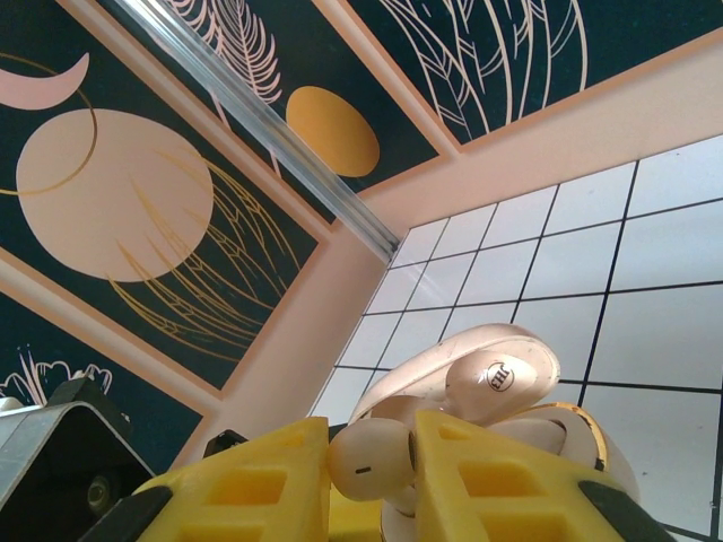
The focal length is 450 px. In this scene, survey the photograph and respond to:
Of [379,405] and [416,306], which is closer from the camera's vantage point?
[379,405]

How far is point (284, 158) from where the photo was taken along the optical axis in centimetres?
78.8

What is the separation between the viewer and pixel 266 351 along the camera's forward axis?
28.80 inches

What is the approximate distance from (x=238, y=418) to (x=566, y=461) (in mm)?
686

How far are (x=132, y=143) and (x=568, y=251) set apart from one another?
615mm

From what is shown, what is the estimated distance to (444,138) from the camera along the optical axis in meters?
0.638

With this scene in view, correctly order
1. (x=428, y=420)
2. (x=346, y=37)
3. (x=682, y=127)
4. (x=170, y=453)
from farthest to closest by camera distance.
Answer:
1. (x=170, y=453)
2. (x=346, y=37)
3. (x=682, y=127)
4. (x=428, y=420)

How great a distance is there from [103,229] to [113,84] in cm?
21.8

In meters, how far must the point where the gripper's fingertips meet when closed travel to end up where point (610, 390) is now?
0.351

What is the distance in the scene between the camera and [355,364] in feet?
2.219

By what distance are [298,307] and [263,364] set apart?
4.49 inches

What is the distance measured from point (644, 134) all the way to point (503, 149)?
16.6 centimetres

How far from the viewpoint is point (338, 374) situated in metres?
0.691

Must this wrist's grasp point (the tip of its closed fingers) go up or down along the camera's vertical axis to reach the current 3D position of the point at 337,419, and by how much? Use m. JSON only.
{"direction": "down", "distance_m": 0.164}

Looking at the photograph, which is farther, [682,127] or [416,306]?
[416,306]

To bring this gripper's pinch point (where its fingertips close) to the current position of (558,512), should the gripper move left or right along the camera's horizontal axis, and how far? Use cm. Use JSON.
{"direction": "right", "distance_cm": 2.3}

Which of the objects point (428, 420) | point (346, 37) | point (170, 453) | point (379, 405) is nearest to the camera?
point (428, 420)

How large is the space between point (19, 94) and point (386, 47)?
48.1 cm

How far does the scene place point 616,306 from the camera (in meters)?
0.418

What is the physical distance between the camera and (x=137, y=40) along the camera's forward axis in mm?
670

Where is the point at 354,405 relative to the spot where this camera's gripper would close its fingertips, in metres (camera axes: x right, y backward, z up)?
(-0.012, -0.517, -0.144)

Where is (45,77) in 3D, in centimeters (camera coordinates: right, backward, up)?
(-42.5, -59.5, 26.7)

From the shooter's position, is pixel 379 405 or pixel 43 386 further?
pixel 43 386

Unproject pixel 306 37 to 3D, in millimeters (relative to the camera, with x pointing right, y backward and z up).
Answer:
(-75, -610, 327)

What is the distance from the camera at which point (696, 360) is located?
0.338m

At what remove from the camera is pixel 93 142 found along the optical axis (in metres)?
0.621

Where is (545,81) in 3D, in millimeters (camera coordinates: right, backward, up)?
(210, -506, 222)
